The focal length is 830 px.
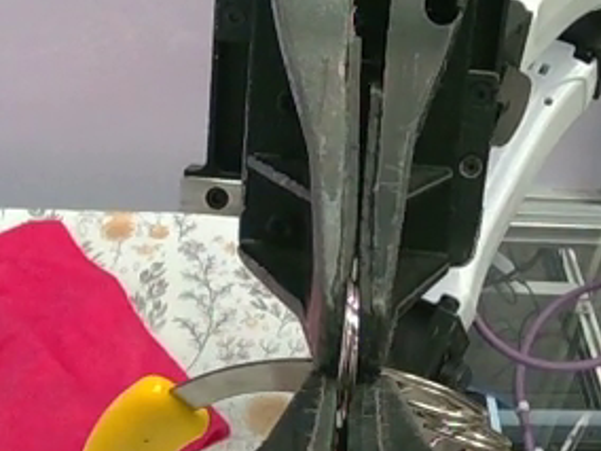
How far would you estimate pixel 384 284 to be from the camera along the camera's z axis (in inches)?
5.62

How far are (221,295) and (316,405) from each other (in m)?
0.596

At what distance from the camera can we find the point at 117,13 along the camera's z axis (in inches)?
28.65

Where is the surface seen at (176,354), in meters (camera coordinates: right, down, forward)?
(-0.098, 0.103, 0.658)

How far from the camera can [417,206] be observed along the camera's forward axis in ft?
0.670

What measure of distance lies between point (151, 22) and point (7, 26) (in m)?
0.123

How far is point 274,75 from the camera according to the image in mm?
200

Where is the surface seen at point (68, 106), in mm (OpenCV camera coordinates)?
(-212, -107, 784)

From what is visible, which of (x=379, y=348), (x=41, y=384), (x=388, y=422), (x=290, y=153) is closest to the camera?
(x=388, y=422)

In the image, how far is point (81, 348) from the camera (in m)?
0.631

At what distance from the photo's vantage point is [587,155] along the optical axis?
802 mm

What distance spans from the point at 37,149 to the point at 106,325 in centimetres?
23.8

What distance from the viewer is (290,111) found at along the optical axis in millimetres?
200

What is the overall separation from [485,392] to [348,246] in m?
0.522

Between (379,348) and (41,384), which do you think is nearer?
(379,348)

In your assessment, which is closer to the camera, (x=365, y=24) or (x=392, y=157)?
(x=392, y=157)

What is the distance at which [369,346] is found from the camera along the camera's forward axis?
138 mm
